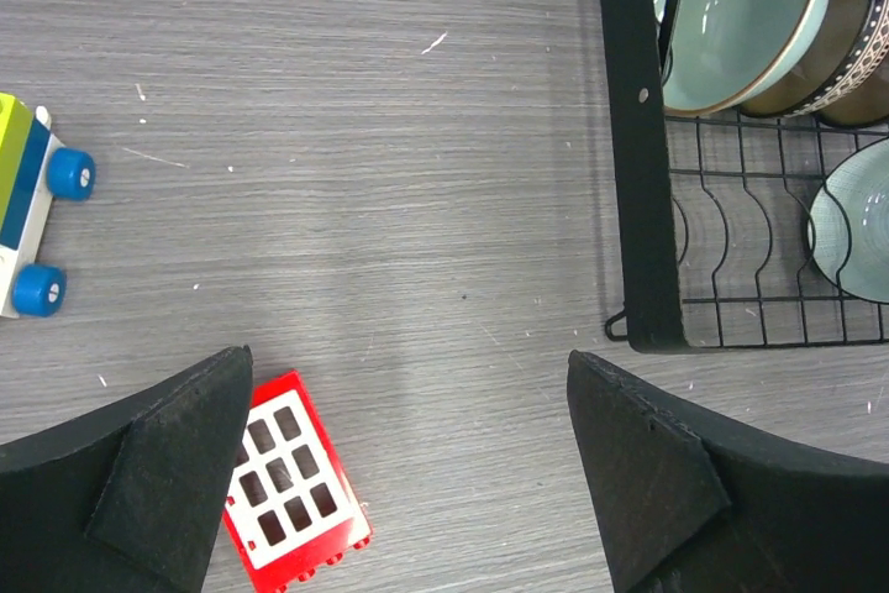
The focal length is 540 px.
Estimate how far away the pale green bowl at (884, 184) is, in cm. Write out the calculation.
Physical size ≈ 10.8 cm
Opposite edges: (874, 143), (874, 300)
Size in pixels = 300 − 143 = 157 px
Distance = focal length × physical size ÷ size in pixels = 540 × 10.8 ÷ 157 = 37.1 cm
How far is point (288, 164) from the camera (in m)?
0.32
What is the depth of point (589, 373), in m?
0.13
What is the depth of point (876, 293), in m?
0.36
